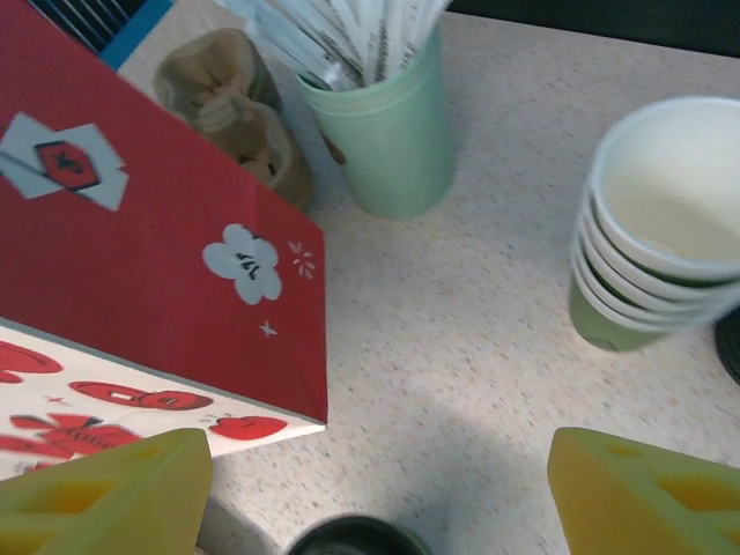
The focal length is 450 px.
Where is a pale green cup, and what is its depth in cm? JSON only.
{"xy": [386, 130], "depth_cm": 32.0}
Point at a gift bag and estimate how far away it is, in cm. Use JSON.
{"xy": [199, 323], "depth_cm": 15.3}
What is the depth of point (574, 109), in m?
0.43
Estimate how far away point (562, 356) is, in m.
0.34
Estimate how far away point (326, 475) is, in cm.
35.1
